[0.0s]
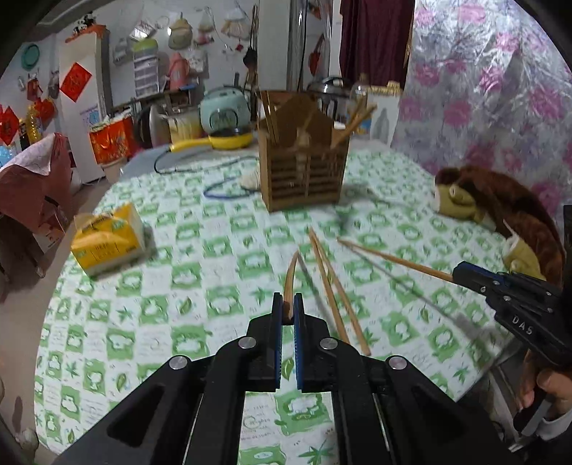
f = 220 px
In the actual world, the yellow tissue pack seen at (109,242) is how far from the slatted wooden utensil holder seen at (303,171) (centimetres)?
32.5 centimeters
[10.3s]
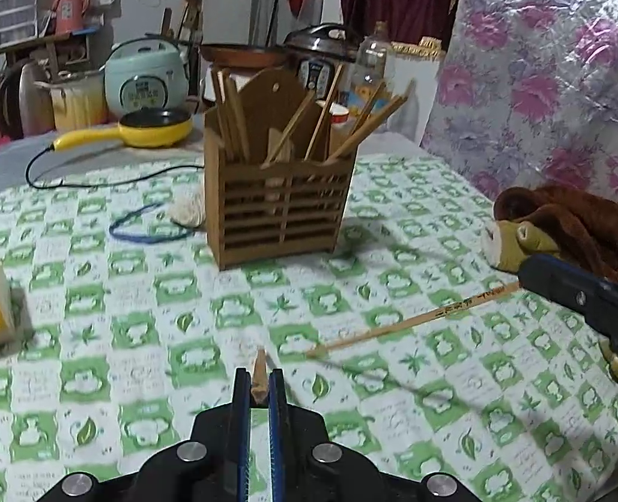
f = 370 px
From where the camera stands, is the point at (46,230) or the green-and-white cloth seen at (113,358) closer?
the green-and-white cloth seen at (113,358)
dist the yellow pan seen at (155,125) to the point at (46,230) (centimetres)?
32.4 centimeters
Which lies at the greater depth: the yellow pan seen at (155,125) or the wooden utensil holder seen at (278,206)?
the yellow pan
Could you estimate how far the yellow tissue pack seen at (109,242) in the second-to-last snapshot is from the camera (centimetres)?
24.7 centimeters
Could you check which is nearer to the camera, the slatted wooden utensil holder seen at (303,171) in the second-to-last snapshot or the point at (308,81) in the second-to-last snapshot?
the slatted wooden utensil holder seen at (303,171) in the second-to-last snapshot
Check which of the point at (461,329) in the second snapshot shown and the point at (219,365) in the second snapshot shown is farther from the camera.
the point at (461,329) in the second snapshot shown
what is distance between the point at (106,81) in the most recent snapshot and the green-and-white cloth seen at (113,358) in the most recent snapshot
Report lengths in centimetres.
78.7 centimeters
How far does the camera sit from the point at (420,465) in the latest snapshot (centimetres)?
23.7 centimeters
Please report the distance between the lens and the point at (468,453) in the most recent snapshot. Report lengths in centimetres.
24.8 centimeters
